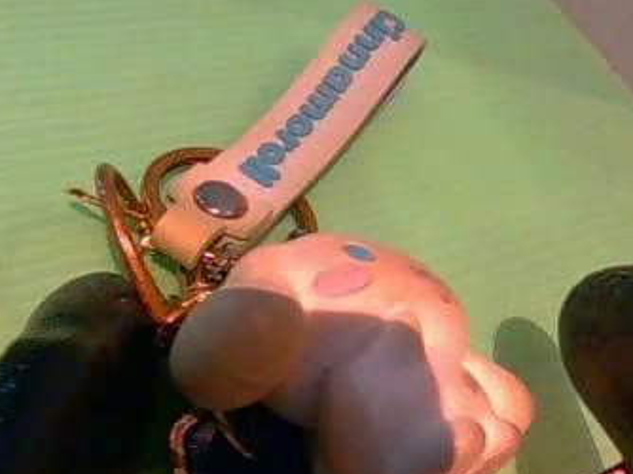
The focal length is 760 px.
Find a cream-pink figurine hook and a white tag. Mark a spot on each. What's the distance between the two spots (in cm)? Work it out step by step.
Cream-pink figurine hook: at (332, 328), depth: about 9.0 cm
White tag: at (228, 200), depth: about 11.0 cm
Offset across the image: about 2.3 cm
Depth offset = 11.0 - 9.0 = 2.0 cm
Total distance = sqrt(offset across the image^2 + depth offset^2) = sqrt(2.3^2 + 2.0^2) = 3.0 cm
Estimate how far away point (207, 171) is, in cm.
11.0
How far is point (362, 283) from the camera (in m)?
0.09
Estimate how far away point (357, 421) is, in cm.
8.7
